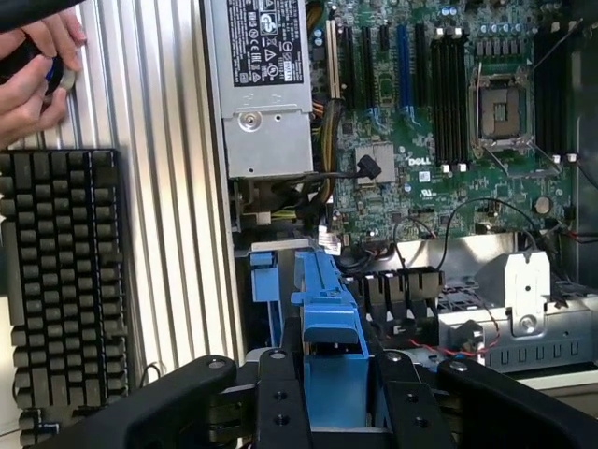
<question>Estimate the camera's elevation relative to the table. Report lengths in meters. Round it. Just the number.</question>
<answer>0.44</answer>
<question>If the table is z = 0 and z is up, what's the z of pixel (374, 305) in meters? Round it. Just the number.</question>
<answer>0.09</answer>
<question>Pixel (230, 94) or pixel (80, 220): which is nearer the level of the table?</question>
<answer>pixel (80, 220)</answer>
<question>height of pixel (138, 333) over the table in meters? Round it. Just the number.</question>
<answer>0.00</answer>
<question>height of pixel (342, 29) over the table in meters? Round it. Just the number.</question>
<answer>0.02</answer>
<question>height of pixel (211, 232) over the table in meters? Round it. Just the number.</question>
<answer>0.00</answer>
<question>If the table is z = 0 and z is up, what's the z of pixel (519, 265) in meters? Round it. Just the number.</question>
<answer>0.09</answer>
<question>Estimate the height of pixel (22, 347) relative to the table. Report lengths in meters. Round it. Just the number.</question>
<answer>0.03</answer>
